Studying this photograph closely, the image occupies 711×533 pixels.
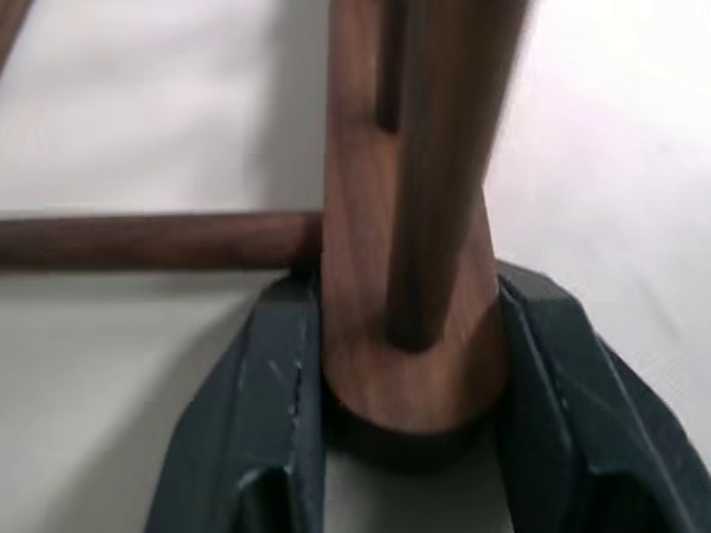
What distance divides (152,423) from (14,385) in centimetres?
2.3

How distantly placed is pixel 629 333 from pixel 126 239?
83 mm

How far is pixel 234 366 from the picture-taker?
6.8 centimetres

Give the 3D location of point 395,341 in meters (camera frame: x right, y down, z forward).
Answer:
(0.005, 0.010, 0.079)

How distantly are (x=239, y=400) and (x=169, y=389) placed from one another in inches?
1.28

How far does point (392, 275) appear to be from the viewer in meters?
0.074

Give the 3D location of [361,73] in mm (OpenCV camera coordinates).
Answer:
(1, -33, 103)

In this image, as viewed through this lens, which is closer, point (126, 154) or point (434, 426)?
point (434, 426)

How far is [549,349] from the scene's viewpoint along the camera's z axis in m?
0.068

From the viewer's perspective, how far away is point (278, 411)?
64 millimetres

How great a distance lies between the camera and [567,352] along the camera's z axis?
0.068 m

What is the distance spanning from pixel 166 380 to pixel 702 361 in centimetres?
8.4

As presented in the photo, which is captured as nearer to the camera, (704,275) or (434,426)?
(434,426)

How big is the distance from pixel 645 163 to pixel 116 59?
11.4 centimetres

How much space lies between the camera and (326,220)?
0.090 metres

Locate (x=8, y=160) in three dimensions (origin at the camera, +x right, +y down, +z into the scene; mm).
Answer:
(-67, -21, 116)

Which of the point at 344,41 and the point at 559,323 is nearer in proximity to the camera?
the point at 559,323

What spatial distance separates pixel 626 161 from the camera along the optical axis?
0.389 ft

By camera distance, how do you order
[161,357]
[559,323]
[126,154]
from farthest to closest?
[126,154]
[161,357]
[559,323]

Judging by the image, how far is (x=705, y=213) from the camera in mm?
113

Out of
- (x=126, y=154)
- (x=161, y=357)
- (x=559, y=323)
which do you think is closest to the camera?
(x=559, y=323)

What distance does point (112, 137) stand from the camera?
0.395ft
